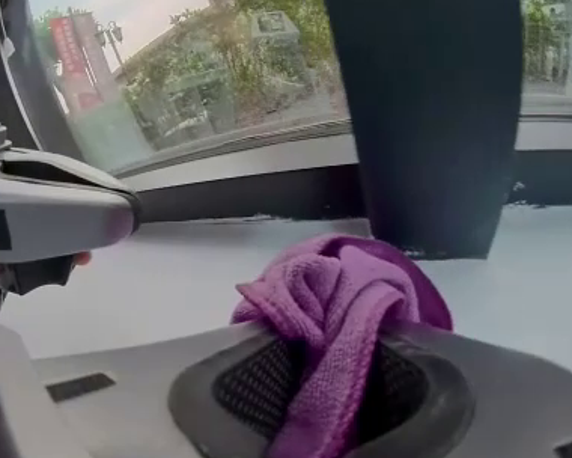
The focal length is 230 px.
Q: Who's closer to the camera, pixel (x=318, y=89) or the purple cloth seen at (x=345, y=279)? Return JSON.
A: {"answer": "purple cloth seen at (x=345, y=279)"}
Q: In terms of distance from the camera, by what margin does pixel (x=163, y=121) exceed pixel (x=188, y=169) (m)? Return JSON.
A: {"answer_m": 0.047}
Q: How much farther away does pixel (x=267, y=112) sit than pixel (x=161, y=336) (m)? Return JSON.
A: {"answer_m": 0.076}
